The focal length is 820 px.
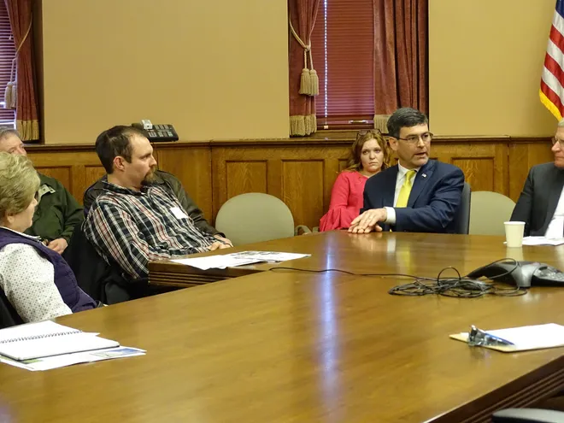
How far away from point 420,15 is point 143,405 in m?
5.47

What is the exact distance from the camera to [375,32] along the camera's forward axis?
20.9 ft

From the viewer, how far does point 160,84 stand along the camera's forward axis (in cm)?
629

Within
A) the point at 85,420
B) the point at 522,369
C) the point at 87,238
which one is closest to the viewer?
the point at 85,420

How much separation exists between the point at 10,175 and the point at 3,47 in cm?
409

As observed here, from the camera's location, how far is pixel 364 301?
7.29 feet

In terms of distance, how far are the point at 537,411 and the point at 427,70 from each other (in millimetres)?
5304

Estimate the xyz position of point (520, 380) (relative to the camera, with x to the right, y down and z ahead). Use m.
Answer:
(0.44, 0.31, 1.50)

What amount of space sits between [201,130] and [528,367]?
4999 mm

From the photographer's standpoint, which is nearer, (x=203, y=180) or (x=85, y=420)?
(x=85, y=420)

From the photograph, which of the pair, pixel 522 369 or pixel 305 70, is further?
pixel 305 70

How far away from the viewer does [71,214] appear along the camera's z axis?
508cm

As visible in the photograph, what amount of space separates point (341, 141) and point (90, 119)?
6.25ft

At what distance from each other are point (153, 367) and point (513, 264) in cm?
132

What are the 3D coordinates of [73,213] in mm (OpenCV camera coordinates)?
(-1290, 11, 5090)

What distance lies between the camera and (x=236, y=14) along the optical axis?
20.8 ft

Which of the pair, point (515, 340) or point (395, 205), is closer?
point (515, 340)

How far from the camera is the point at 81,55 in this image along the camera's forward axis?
243 inches

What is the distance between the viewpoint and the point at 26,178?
8.34 ft

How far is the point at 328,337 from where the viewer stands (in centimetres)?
181

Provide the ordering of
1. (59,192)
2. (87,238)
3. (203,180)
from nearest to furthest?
(87,238), (59,192), (203,180)

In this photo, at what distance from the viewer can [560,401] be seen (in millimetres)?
2072

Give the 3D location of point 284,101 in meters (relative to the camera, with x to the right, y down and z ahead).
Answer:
(0.02, -0.86, 6.37)
